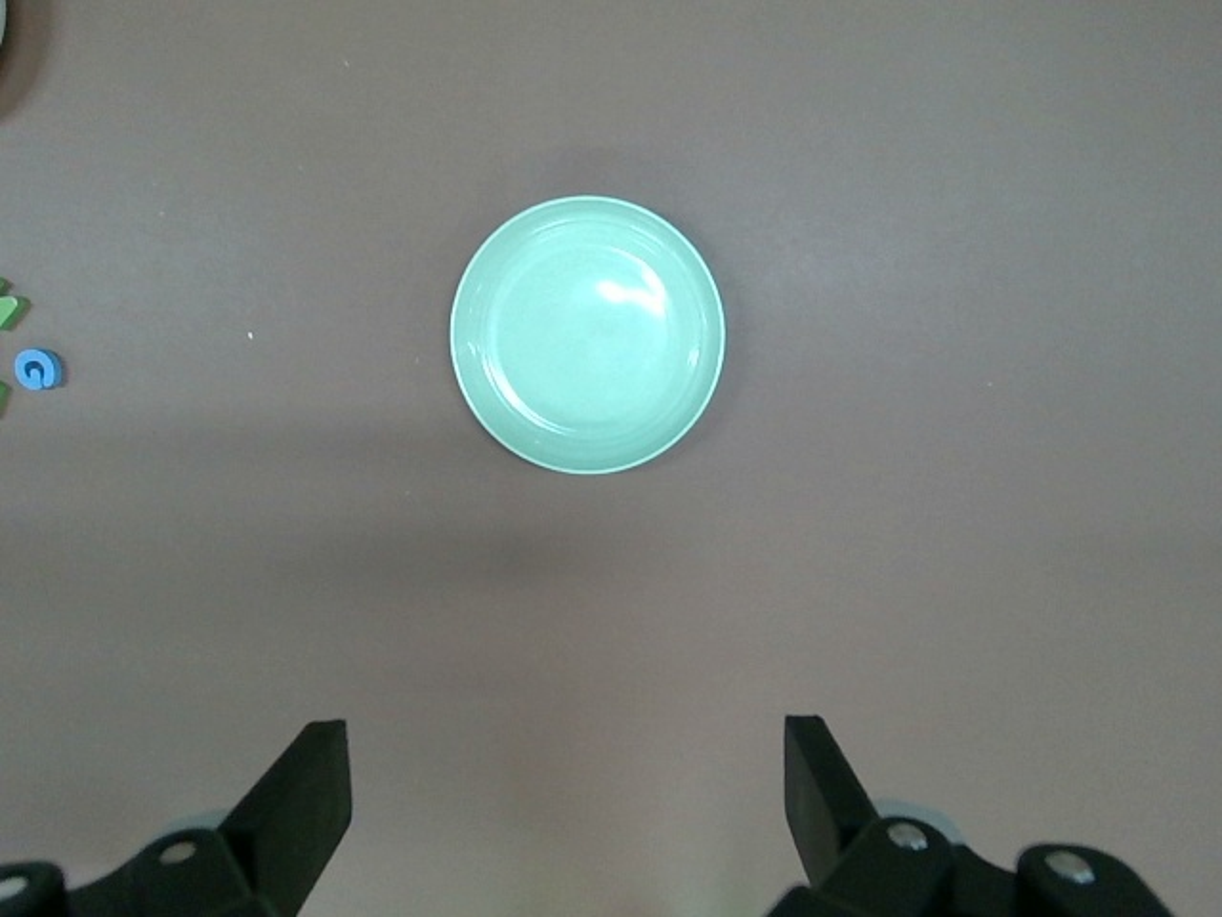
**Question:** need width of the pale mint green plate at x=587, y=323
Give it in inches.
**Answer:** 7.8 in, roughly.

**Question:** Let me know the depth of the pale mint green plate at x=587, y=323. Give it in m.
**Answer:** Around 0.552 m.

